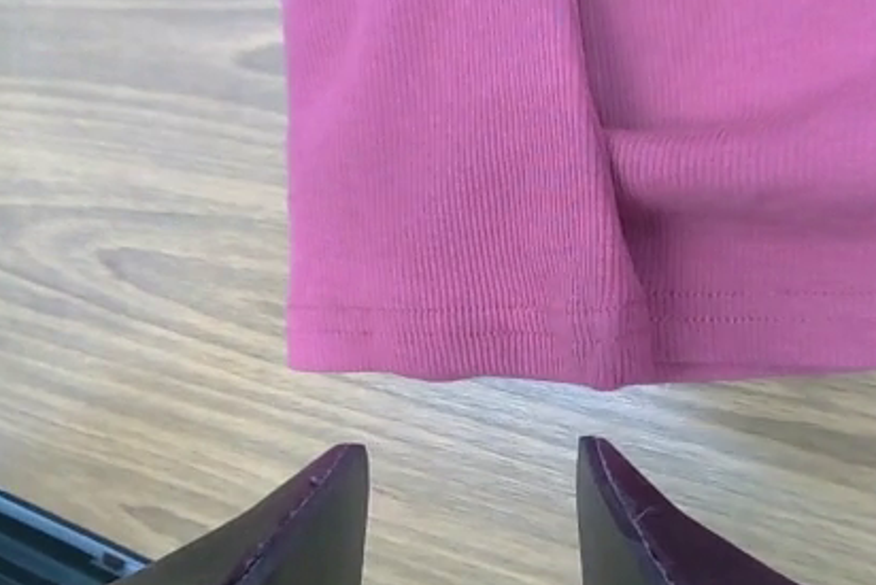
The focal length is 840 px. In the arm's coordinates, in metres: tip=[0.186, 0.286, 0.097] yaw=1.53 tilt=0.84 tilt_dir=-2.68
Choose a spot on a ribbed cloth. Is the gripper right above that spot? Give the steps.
Ribbed cloth: pixel (653, 109)
Going straight down, the gripper lands at: (612, 388)
Gap right in the picture ≈ 0.011 m
Gap up in the picture ≈ 0.067 m
Picture right, in the arm's axes = (cos(yaw), sin(yaw)) = (cos(1.53), sin(1.53)) = (0.041, 0.999)
Picture up, in the arm's axes = (-sin(yaw), cos(yaw)) = (-0.999, 0.041)
Move = gap right · picture right + gap up · picture up = 0.011 · (0.041, 0.999) + 0.067 · (-0.999, 0.041) = (-0.066, 0.014) m
Target = tip + move = (0.186, 0.286) + (-0.066, 0.014) = (0.120, 0.300) m
Length of the move = √((-0.066)² + 0.014²) = 0.067 m
Lined up (within 0.02 m)? 0.067 ≥ 0.02, so no
